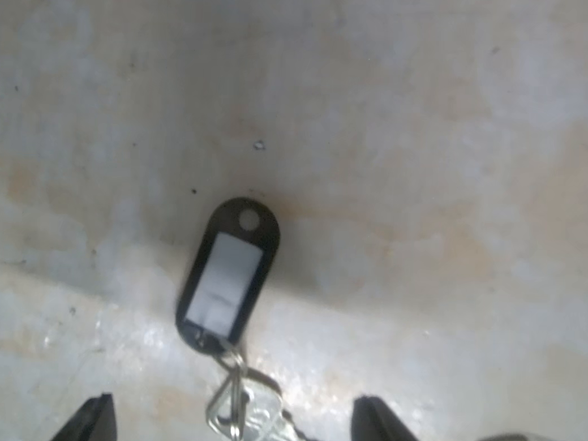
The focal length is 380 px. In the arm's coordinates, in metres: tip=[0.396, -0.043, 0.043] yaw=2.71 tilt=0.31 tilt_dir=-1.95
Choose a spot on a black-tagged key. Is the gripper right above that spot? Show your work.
Black-tagged key: at (228, 270)
Spot straight below the gripper: (247, 351)
Error right in the image ≈ -0.005 m
Error up in the image ≈ 0.026 m
Image right, in the arm's axes = (cos(yaw), sin(yaw)) = (cos(2.71), sin(2.71)) = (-0.908, 0.418)
Image up, in the arm's axes = (-sin(yaw), cos(yaw)) = (-0.418, -0.908)
Move = error right × image right + error up × image up = -0.005 × (-0.908, 0.418) + 0.026 × (-0.418, -0.908) = (-0.006, -0.026) m
New position = tip + move = (0.396, -0.043) + (-0.006, -0.026) = (0.390, -0.069) m
Distance to move = √((-0.006)² + (-0.026)²) = 0.027 m
Lined up (within 0.02 m)? 0.027 ≥ 0.02, so no
